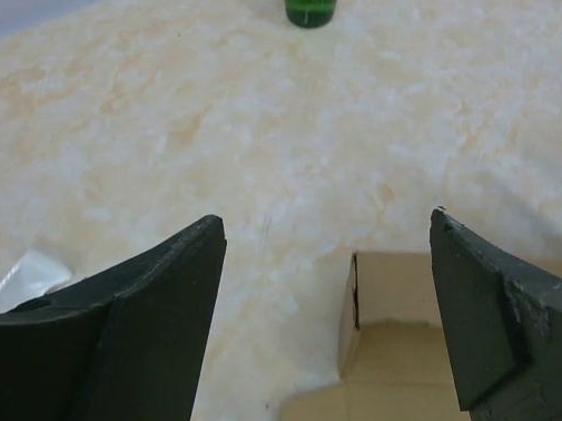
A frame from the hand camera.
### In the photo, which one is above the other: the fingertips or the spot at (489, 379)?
The fingertips.

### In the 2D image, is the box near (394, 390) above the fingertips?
No.

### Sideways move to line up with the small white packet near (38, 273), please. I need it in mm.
Left 232 millimeters.

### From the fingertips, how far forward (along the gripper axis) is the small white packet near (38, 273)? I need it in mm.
76 millimeters.

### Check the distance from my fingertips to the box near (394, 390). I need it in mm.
222 millimeters.

